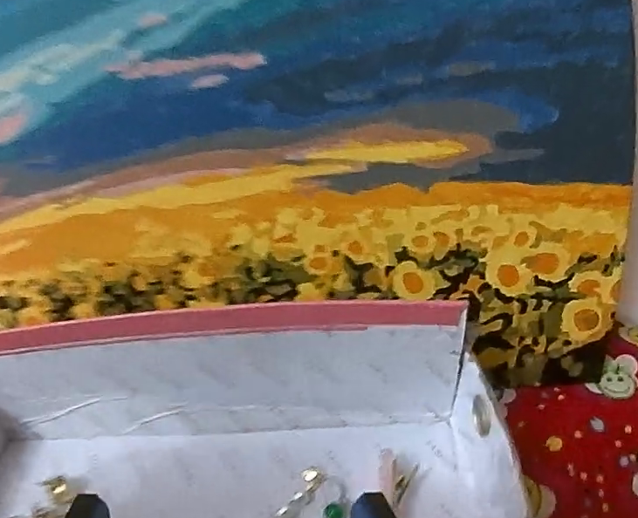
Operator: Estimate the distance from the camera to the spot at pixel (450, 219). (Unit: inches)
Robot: The spot at pixel (450, 219) sits about 10 inches away.
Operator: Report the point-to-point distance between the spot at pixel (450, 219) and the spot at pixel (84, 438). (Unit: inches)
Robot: Straight line: 9 inches.
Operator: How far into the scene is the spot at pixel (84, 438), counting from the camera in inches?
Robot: 11 inches, roughly.
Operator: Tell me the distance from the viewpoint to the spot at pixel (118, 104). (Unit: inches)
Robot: Depth: 9 inches.
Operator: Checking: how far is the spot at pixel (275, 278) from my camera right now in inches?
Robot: It's about 10 inches away.
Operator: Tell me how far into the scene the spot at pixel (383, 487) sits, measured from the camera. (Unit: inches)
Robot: The spot at pixel (383, 487) sits about 9 inches away.
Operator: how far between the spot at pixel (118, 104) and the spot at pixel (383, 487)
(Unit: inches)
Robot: Roughly 9 inches.
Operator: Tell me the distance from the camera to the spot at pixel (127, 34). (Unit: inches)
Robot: The spot at pixel (127, 34) sits about 8 inches away.
